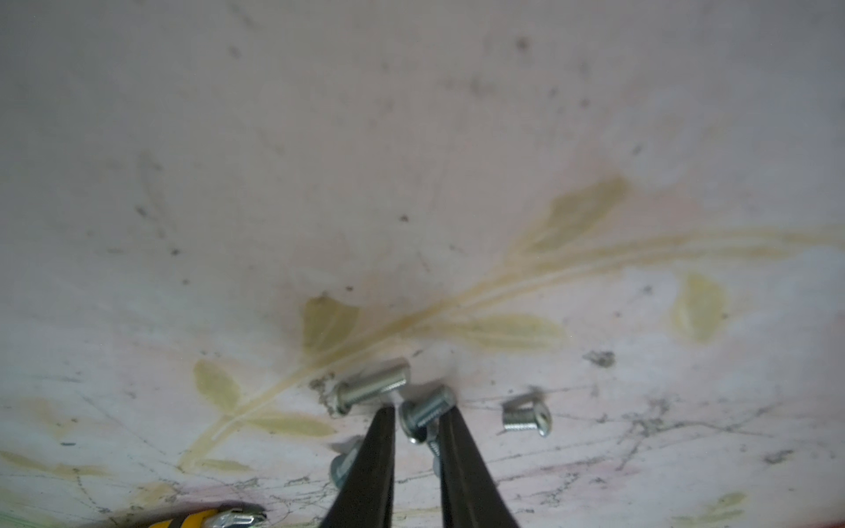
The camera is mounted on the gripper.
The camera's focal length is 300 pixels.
Query: Do I correct left or right to get aligned with the screw at (517, 419)?
Result: Right
Query: What's the depth of the screw at (517, 419) in this frame? (Unit: m)
Result: 0.097 m
